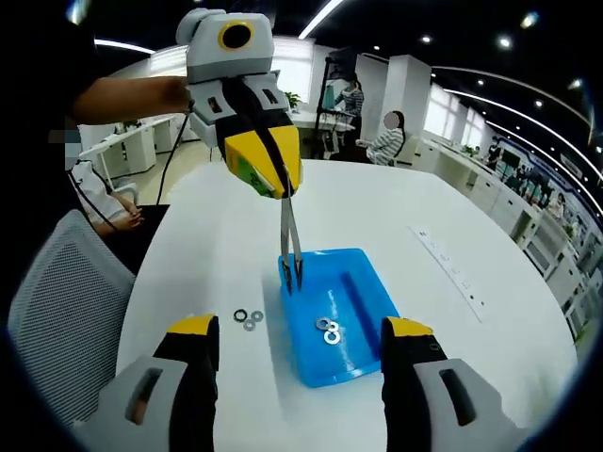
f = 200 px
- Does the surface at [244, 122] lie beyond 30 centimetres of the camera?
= nope
